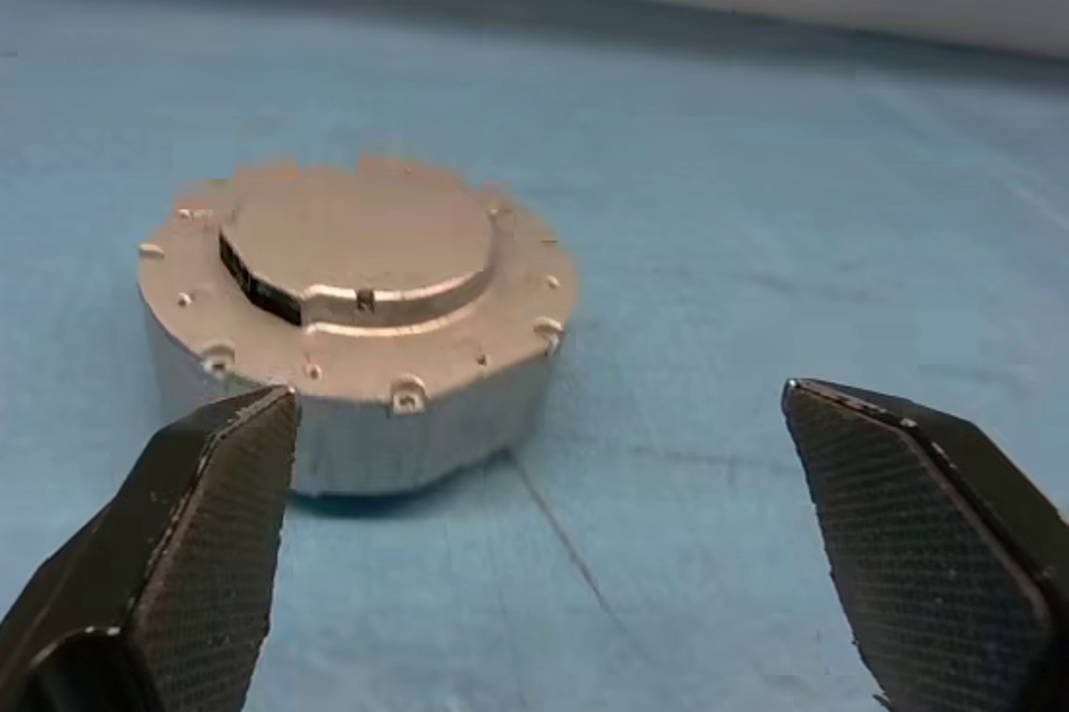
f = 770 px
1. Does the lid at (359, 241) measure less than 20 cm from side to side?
Yes
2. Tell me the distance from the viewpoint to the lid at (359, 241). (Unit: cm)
18.2
